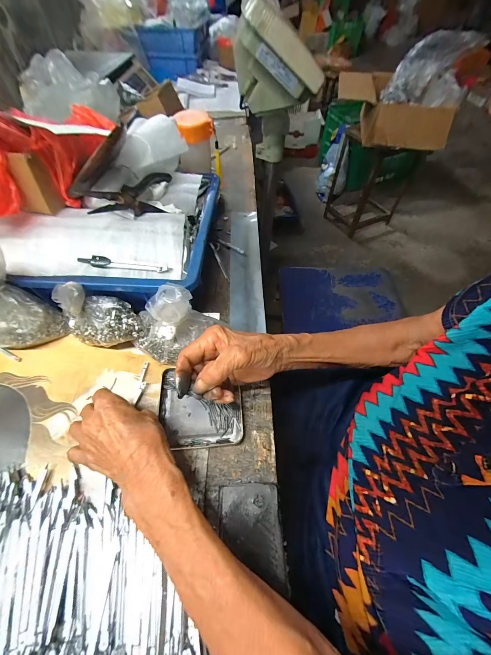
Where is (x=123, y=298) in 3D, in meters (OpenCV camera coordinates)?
(-0.165, -0.038, 0.357)

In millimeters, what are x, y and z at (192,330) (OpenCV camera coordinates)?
(-66, 4, 326)

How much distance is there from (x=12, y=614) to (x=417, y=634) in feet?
1.033

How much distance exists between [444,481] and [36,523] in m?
0.351

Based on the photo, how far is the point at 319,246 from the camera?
58.17 inches

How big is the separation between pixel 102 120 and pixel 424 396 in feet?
2.004

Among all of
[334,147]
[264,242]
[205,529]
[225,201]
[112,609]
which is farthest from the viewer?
[334,147]

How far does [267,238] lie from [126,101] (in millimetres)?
904

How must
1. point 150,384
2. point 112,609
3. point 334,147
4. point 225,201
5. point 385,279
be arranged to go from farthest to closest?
point 334,147, point 385,279, point 225,201, point 150,384, point 112,609

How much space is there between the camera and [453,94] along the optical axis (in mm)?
936

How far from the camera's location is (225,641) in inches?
6.16

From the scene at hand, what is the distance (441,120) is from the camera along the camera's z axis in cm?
97.3

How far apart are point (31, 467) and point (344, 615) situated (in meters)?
0.359

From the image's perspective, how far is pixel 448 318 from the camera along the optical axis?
0.901 feet

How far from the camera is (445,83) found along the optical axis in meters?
0.936

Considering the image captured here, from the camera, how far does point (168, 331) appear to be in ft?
1.071

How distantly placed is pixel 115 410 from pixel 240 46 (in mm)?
603

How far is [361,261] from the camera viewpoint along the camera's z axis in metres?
1.420

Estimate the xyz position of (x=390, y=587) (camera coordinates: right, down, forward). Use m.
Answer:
(0.117, 0.209, 0.213)

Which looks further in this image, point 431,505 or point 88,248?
point 88,248

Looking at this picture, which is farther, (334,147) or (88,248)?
(334,147)

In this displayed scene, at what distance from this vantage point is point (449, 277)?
4.275ft

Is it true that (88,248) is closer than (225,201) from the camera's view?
Yes
